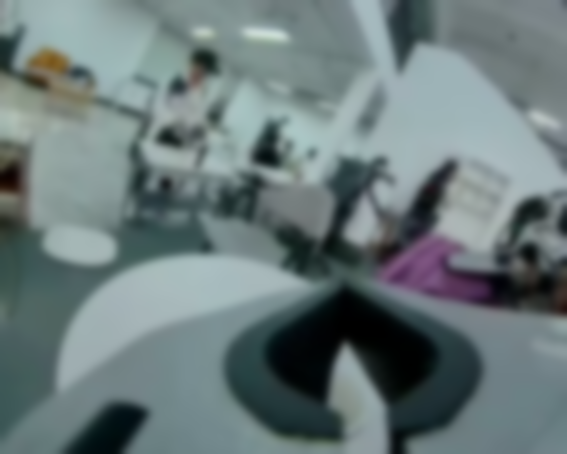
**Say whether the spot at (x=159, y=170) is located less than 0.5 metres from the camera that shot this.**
No.

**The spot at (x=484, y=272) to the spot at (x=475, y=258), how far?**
~0.019 metres.

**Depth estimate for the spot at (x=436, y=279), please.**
~0.206 metres.

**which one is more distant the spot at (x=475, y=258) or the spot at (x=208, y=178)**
The spot at (x=208, y=178).

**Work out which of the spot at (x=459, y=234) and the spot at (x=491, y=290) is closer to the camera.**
The spot at (x=491, y=290).

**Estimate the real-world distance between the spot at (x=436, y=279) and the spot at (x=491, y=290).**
~0.071 metres.

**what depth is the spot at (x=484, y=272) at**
~0.174 metres.

